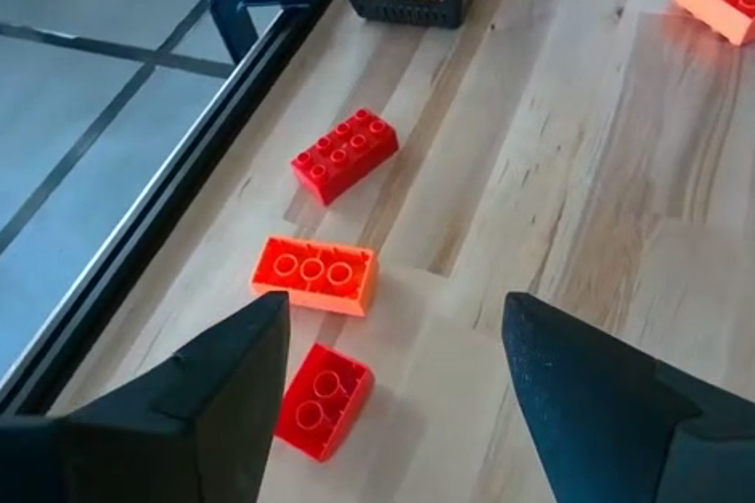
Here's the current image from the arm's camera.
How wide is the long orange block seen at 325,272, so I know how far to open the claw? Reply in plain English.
In reality, the long orange block seen at 325,272 is 3.6 cm wide.
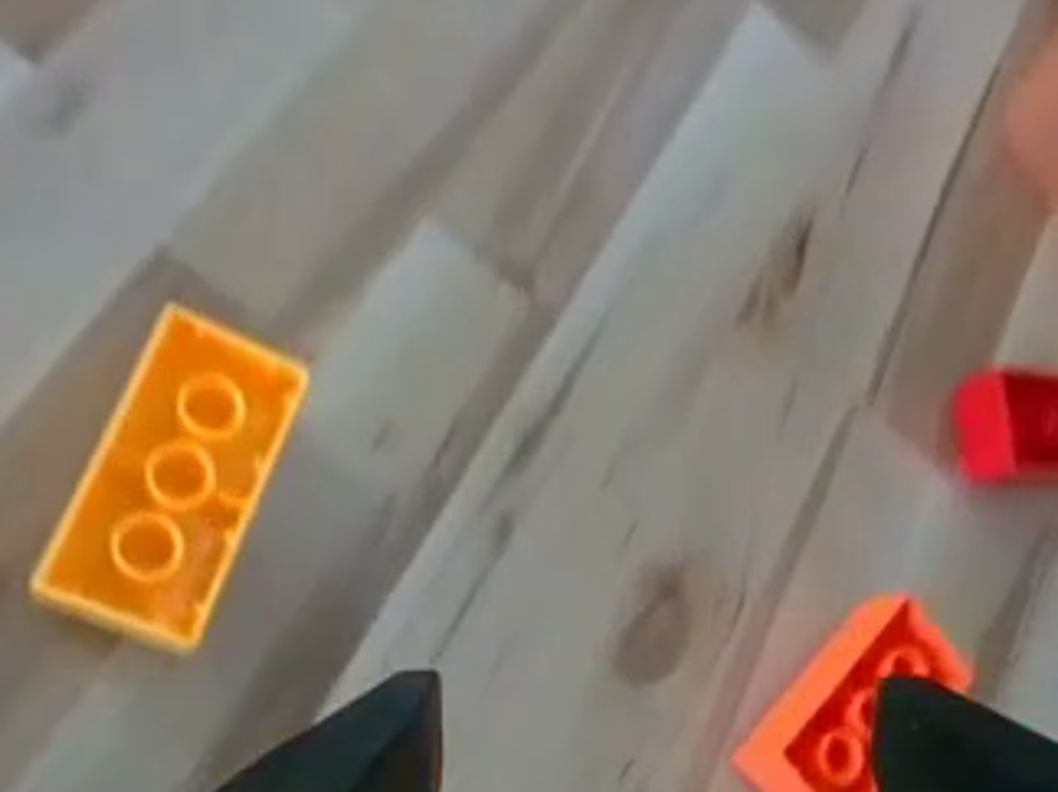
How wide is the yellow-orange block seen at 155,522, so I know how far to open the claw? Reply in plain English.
In reality, the yellow-orange block seen at 155,522 is 3.2 cm wide.
